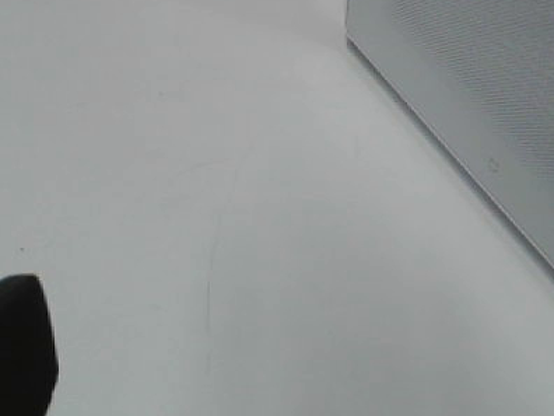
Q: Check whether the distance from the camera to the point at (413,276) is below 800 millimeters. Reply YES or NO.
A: YES
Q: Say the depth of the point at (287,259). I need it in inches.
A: 16.5 inches
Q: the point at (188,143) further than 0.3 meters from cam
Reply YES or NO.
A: YES
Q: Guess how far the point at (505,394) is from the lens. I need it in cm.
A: 36.8 centimeters
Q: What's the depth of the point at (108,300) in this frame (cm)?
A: 40.2 centimeters
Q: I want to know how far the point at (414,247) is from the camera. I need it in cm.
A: 42.3 centimeters
